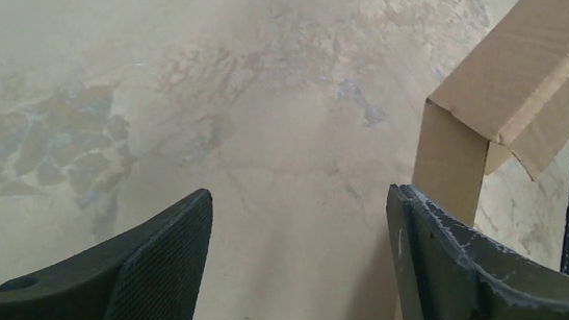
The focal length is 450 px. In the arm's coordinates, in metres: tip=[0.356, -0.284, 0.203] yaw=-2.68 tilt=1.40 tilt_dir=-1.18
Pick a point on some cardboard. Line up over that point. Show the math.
Cardboard: at (554, 60)
Spot straight below the gripper: (202, 291)
Error right in the picture ≈ 0.080 m
Error up in the picture ≈ 0.048 m
Picture right, in the arm's axes = (cos(yaw), sin(yaw)) = (cos(-2.68), sin(-2.68)) = (-0.895, -0.445)
Picture up, in the arm's axes = (-sin(yaw), cos(yaw)) = (0.445, -0.895)
Move = error right · picture right + error up · picture up = 0.080 · (-0.895, -0.445) + 0.048 · (0.445, -0.895) = (-0.050, -0.079) m
Goal = tip + move = (0.356, -0.284) + (-0.050, -0.079) = (0.306, -0.363) m
Length of the move = √((-0.050)² + (-0.079)²) = 0.093 m
Lined up already (within 0.02 m)? 0.093 ≥ 0.02, so no
